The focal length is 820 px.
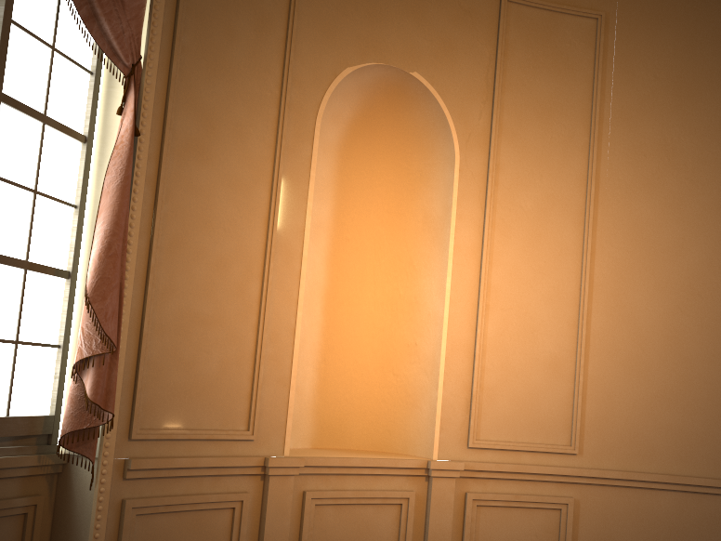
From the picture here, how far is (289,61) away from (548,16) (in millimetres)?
1831

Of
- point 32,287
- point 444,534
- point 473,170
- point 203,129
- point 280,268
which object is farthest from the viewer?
point 473,170

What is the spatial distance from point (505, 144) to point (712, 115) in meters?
1.37

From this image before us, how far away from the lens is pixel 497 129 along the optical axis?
5.06 meters

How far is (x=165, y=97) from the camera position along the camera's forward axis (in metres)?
3.94

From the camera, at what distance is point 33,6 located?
11.6 ft

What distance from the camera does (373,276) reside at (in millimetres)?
5151

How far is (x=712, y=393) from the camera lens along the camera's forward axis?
16.2 ft

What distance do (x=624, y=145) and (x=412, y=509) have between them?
8.64 feet

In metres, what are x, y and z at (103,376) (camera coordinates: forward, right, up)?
(3.58, -1.09, -0.45)

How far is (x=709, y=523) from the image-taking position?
15.8ft

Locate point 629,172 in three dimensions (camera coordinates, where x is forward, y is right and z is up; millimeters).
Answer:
(5168, 1711, 625)

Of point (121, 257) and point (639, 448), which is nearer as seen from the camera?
point (121, 257)

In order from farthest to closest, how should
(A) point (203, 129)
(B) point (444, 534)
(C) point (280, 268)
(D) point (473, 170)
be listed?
(D) point (473, 170)
(B) point (444, 534)
(C) point (280, 268)
(A) point (203, 129)

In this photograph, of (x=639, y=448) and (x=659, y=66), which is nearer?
(x=639, y=448)

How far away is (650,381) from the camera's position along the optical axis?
4983 millimetres

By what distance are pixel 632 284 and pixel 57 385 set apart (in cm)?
335

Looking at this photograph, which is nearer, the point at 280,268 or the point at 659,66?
the point at 280,268

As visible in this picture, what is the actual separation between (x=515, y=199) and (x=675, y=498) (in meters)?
2.09

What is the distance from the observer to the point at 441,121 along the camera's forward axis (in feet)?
16.5

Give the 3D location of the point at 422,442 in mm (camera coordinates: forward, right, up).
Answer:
(4844, 367, -1025)

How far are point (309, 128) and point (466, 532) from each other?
247 cm

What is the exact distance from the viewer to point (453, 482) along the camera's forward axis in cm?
471
